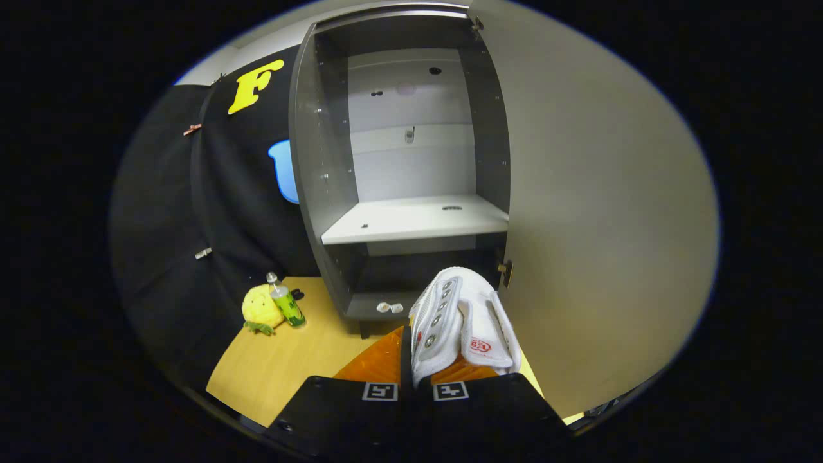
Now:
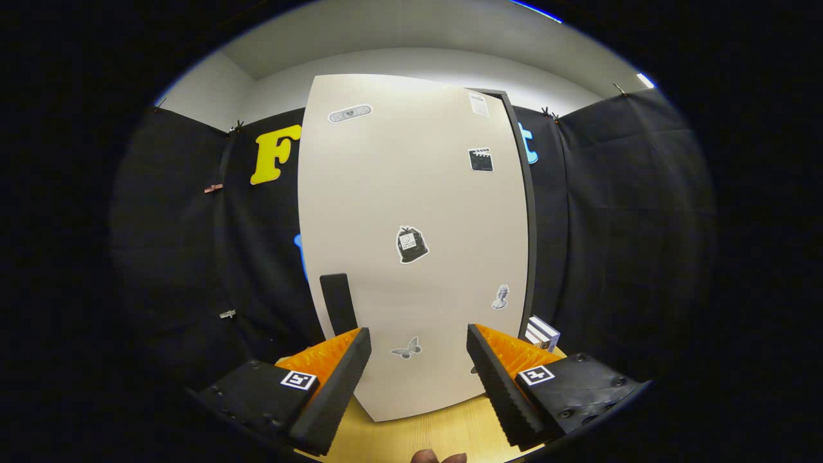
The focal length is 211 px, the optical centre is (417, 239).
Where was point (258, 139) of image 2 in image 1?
[239, 79]
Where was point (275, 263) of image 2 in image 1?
[249, 182]
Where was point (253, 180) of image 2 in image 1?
[231, 110]
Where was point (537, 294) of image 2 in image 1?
hidden
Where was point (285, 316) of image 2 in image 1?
[260, 240]
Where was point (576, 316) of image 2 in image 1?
hidden
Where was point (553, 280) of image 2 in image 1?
hidden
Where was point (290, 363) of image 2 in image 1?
on the gripper
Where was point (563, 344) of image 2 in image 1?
hidden
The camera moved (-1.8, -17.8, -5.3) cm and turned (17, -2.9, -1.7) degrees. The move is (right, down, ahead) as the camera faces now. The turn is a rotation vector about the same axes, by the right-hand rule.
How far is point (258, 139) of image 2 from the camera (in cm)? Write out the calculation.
In image 1: (239, 79)
Lens distortion: too large to triangulate
Depth ≈ 64.9 cm
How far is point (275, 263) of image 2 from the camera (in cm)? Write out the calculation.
In image 1: (249, 182)
Lens distortion: too large to triangulate
Depth ≈ 67.3 cm
